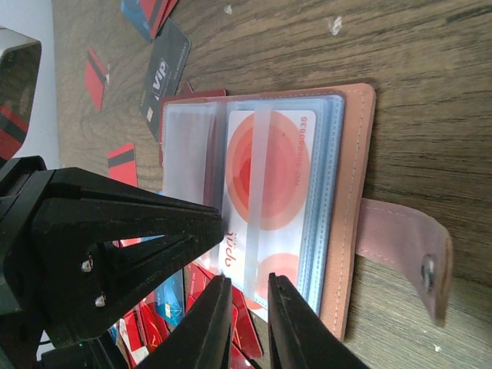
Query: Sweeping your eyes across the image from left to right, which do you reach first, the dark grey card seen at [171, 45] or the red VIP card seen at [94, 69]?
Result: The red VIP card
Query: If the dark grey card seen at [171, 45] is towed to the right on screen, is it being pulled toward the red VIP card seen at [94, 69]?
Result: No
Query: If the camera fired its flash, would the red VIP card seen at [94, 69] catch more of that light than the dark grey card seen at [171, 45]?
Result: No
